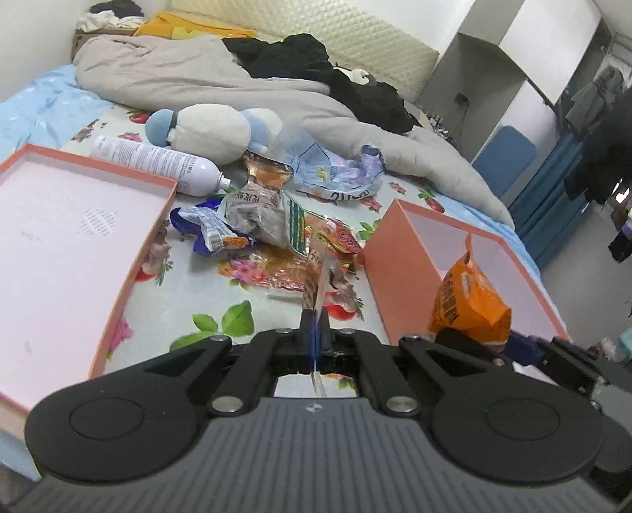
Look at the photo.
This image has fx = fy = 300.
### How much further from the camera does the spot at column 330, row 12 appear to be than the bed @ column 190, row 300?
1114 mm

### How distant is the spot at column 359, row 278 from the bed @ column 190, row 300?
253 mm

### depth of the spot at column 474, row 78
1762 mm

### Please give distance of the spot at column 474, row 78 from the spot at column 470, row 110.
279 mm

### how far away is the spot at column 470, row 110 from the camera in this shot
1847 mm

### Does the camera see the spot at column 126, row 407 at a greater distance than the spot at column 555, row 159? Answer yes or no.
no

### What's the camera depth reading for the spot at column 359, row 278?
450 mm

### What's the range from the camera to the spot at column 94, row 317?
231 mm

